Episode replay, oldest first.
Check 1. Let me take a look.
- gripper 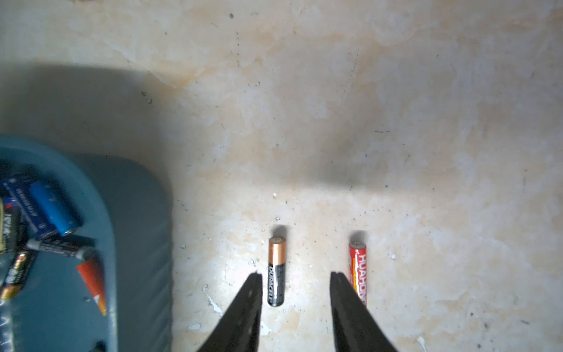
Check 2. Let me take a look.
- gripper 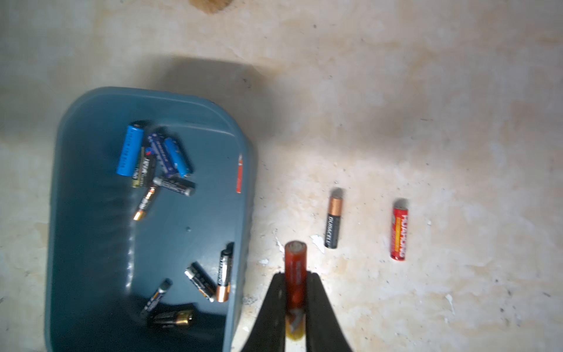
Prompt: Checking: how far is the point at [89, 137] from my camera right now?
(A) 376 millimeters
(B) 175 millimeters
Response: (B)

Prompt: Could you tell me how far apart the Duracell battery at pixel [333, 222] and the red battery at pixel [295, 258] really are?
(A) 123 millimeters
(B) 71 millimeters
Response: (A)

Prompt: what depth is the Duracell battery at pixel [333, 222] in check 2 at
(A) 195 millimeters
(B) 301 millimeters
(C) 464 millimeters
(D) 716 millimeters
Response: (A)

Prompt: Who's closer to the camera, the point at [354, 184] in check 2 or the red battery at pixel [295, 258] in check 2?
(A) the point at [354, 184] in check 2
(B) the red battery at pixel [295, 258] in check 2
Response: (B)

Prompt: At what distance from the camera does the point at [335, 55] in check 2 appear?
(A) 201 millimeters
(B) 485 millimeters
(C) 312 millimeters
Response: (A)

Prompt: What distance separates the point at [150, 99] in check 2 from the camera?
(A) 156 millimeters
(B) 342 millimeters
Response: (A)

